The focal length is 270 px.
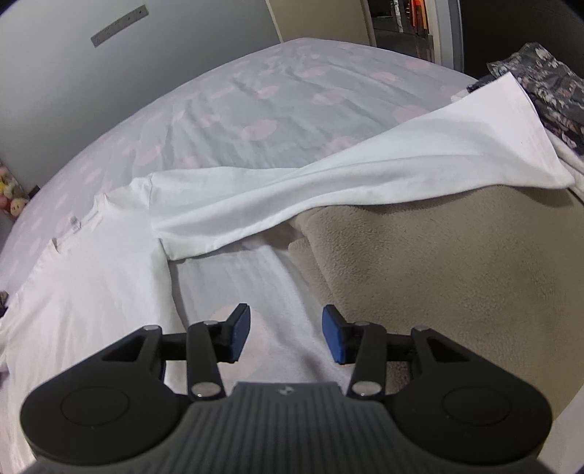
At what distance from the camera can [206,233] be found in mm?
291

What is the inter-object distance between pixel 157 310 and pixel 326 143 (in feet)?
1.020

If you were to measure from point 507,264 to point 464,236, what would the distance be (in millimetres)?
34

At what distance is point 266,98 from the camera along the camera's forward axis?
1.744 ft

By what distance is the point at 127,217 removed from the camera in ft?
1.281

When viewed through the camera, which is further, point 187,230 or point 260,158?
point 260,158

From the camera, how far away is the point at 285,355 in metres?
0.207

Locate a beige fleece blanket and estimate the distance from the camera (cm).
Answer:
[456,274], 13.4 cm

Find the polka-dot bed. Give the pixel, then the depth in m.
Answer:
[237,102], 0.568 m

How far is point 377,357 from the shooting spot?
0.074m

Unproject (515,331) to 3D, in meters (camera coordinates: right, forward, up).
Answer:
(0.118, 0.099, -0.044)

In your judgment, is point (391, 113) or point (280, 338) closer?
point (280, 338)

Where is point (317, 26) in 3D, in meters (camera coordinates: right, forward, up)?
(0.220, 1.551, 1.650)

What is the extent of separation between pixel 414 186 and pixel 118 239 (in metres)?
0.396

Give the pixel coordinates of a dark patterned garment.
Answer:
(548, 84)

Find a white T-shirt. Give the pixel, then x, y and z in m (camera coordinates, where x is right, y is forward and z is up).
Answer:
(91,263), at (-0.311, 0.351, -0.026)

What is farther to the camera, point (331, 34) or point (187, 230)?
point (331, 34)

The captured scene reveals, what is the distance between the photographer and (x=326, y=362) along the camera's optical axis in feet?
0.640

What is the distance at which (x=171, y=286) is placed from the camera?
11.30 inches

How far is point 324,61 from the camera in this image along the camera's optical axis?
0.622 metres

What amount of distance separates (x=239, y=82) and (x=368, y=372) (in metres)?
0.814
